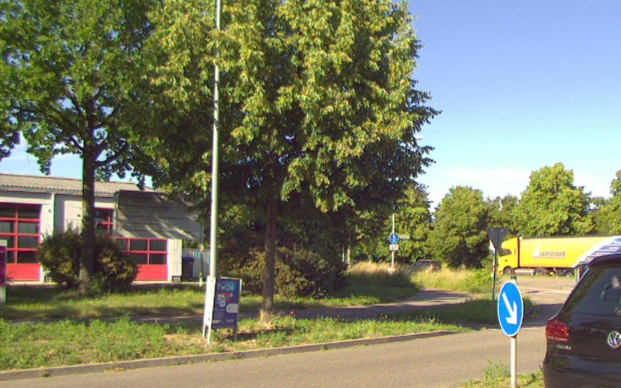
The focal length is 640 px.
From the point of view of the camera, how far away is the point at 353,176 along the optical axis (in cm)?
1245

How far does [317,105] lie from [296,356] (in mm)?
4340

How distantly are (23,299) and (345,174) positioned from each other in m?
9.82

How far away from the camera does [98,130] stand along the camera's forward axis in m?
23.3

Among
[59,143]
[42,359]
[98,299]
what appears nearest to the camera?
[42,359]

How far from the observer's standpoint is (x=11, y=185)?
29.0 m

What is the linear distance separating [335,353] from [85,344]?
4019 millimetres

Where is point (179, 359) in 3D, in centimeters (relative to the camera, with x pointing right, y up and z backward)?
(-210, -257, -1019)

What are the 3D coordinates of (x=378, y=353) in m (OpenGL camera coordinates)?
(1.16, -2.62, -10.69)

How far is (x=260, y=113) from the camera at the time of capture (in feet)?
40.3

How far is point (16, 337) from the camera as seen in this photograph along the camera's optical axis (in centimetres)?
1037

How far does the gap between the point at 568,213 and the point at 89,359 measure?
65.9 metres

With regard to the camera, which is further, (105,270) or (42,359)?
(105,270)

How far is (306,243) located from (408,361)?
1353cm

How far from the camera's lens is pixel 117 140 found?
2074cm

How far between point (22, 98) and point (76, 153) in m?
2.15

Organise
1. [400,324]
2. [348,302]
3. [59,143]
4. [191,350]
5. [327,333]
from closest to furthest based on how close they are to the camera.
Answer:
[191,350]
[327,333]
[400,324]
[59,143]
[348,302]

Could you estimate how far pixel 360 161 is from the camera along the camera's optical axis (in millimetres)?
13073

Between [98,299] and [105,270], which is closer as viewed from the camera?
[98,299]

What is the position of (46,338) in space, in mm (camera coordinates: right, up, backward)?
(-4366, -2304, -10555)

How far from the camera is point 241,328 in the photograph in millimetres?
12595

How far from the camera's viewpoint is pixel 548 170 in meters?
69.1

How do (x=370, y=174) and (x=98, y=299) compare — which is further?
(x=98, y=299)
